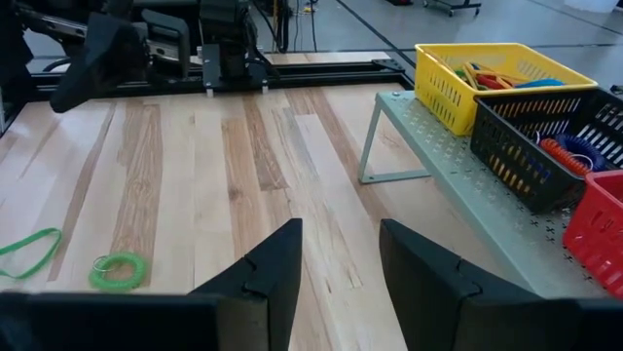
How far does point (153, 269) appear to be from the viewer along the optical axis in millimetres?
339

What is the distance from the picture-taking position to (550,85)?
1.013ft

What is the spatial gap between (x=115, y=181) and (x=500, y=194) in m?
0.46

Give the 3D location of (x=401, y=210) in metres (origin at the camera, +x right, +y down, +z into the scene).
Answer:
(0.123, 0.045, 0.434)

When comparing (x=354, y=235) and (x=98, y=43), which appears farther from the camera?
(x=354, y=235)

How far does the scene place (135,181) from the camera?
433mm

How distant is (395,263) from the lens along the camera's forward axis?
0.09 meters

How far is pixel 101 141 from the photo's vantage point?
1.600ft

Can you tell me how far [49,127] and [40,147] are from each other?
0.06m

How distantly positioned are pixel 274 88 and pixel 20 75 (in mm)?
432

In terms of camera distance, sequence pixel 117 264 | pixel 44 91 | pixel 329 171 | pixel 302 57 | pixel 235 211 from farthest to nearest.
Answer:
pixel 302 57
pixel 44 91
pixel 329 171
pixel 235 211
pixel 117 264

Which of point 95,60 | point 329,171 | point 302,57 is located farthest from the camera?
point 302,57

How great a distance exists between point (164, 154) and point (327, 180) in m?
0.25

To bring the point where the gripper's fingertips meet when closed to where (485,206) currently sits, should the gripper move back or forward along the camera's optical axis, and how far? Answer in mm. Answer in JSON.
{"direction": "forward", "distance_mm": 146}

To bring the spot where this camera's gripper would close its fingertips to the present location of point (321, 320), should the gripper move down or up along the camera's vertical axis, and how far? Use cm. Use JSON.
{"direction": "down", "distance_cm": 12.4}

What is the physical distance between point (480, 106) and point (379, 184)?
0.21 meters

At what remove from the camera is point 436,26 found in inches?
154.67

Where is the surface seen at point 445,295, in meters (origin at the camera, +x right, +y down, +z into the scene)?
(0.026, 0.023, 0.062)

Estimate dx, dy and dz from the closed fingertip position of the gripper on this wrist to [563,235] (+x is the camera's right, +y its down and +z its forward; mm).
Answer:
(178, 25, 126)

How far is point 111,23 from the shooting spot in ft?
0.78

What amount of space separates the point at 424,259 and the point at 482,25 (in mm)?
4985

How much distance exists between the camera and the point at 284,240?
0.09m

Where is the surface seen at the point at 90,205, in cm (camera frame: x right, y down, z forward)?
(-28.1, 3.5, 39.6)

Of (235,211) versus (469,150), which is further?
(235,211)

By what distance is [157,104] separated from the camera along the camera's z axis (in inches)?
22.72

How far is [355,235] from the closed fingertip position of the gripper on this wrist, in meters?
0.30

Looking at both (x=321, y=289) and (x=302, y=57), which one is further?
(x=302, y=57)
